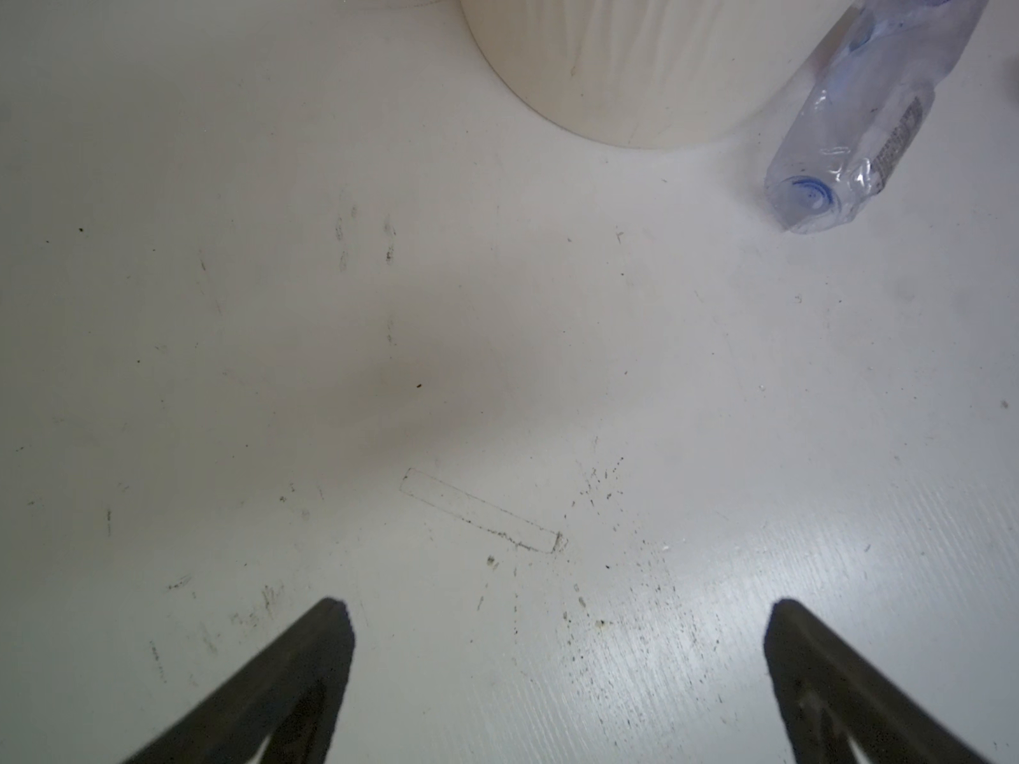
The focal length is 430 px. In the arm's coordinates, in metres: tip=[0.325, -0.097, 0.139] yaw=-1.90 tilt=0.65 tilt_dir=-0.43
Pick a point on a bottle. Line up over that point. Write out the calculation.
Bottle: at (865, 109)
Going straight down, the gripper lands at: (542, 532)
Offset right in the picture ≈ 0.152 m
Offset up in the picture ≈ 0.187 m
Picture right, in the arm's axes = (cos(yaw), sin(yaw)) = (cos(-1.90), sin(-1.90)) = (-0.323, -0.946)
Picture up, in the arm's axes = (-sin(yaw), cos(yaw)) = (0.946, -0.323)
Move = offset right × picture right + offset up × picture up = 0.152 × (-0.323, -0.946) + 0.187 × (0.946, -0.323) = (0.128, -0.204) m
New position = tip + move = (0.325, -0.097) + (0.128, -0.204) = (0.453, -0.301) m
Distance to move = √(0.128² + (-0.204)²) = 0.241 m
Lined up to begin with (within 0.02 m)? 0.241 ≥ 0.02, so no
